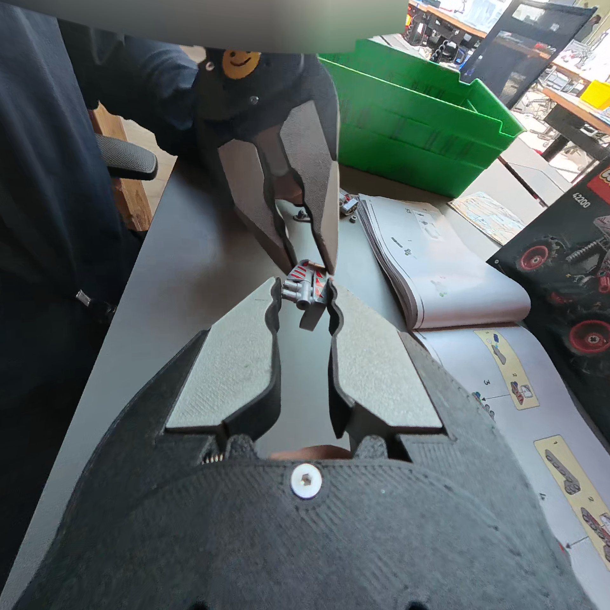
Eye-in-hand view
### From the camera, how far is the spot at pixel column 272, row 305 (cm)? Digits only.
10.8

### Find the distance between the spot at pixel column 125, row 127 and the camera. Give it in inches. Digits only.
59.1

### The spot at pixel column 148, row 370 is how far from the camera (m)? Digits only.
0.159

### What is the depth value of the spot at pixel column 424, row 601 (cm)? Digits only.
3.7

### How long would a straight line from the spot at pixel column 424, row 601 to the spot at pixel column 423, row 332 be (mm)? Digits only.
205

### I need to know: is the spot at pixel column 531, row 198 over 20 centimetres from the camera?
Yes.

